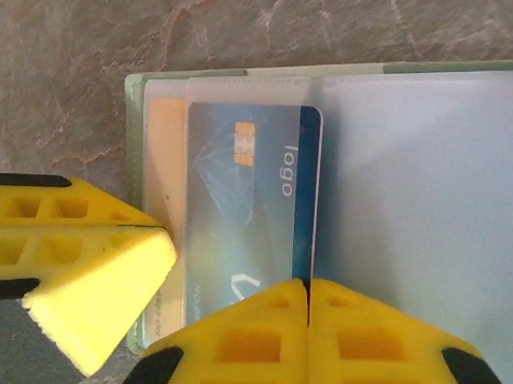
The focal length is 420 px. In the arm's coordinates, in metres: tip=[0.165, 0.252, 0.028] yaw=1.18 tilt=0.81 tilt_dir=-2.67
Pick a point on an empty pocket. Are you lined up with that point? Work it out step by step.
Empty pocket: at (458, 212)
Spot straight below the gripper: (352, 285)
Offset right in the image ~ 0.029 m
Offset up in the image ~ 0.021 m
Image right, in the arm's axes = (cos(yaw), sin(yaw)) = (cos(1.18), sin(1.18)) = (0.381, 0.925)
Image up, in the arm's axes = (-sin(yaw), cos(yaw)) = (-0.925, 0.381)
Move = offset right * image right + offset up * image up = 0.029 * (0.381, 0.925) + 0.021 * (-0.925, 0.381) = (-0.008, 0.035) m
Target = tip + move = (0.165, 0.252) + (-0.008, 0.035) = (0.157, 0.287) m
Length of the move = sqrt((-0.008)**2 + 0.035**2) = 0.036 m
Lined up (within 0.02 m)? 0.036 >= 0.02, so no
